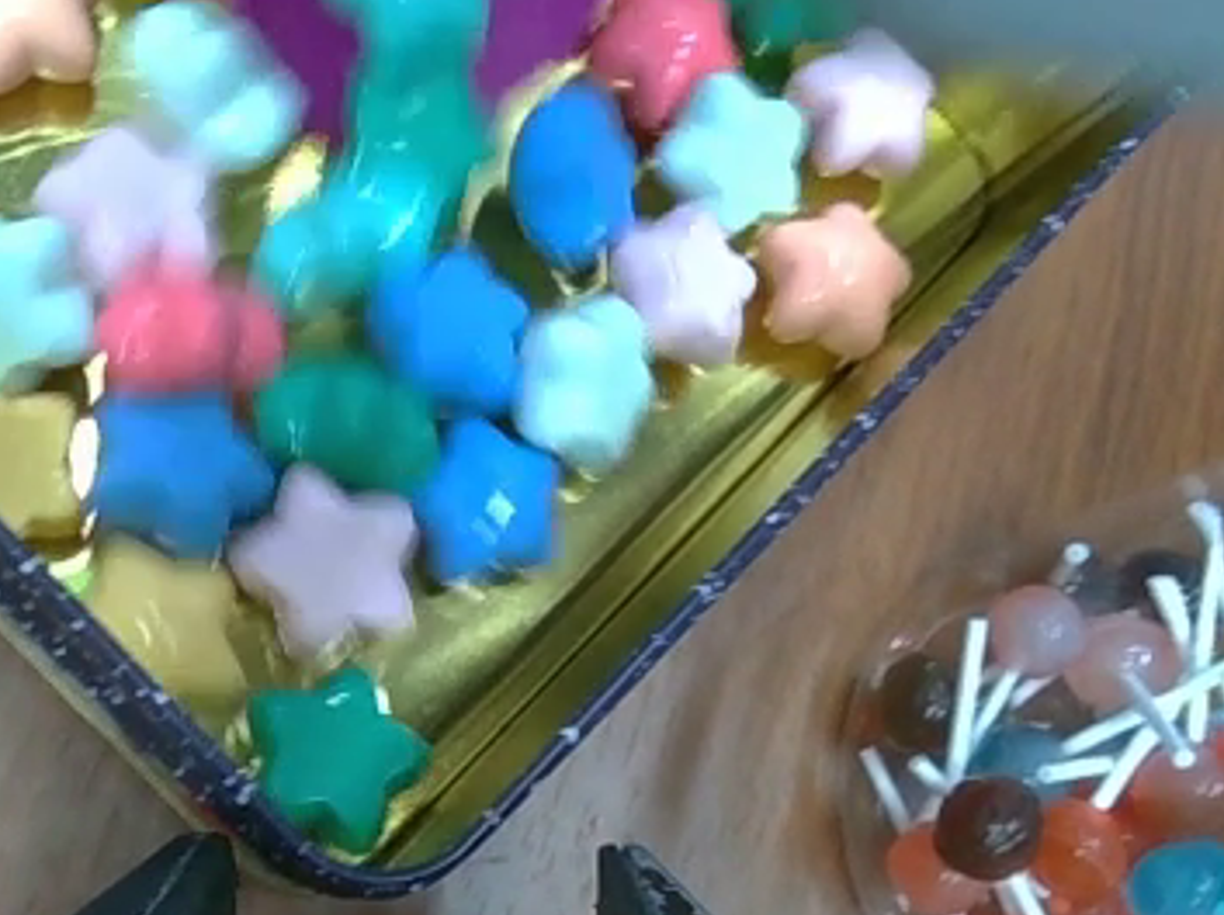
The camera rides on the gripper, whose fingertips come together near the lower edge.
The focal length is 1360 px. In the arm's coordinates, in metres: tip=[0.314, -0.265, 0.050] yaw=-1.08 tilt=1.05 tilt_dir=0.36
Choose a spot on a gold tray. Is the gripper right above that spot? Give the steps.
Gold tray: pixel (504, 674)
Going straight down, the gripper lands at: (364, 883)
Error right in the picture: about 0.016 m
Error up in the picture: about 0.028 m
Picture right, in the arm's axes = (cos(yaw), sin(yaw)) = (cos(-1.08), sin(-1.08)) = (0.471, -0.882)
Picture up, in the arm's axes = (-sin(yaw), cos(yaw)) = (0.882, 0.471)
Move = error right * picture right + error up * picture up = 0.016 * (0.471, -0.882) + 0.028 * (0.882, 0.471) = (0.032, -0.001) m
Goal = tip + move = (0.314, -0.265) + (0.032, -0.001) = (0.346, -0.266) m
Length of the move = sqrt(0.032^2 + (-0.001)^2) = 0.032 m
Lined up (within 0.02 m)? 0.032 >= 0.02, so no
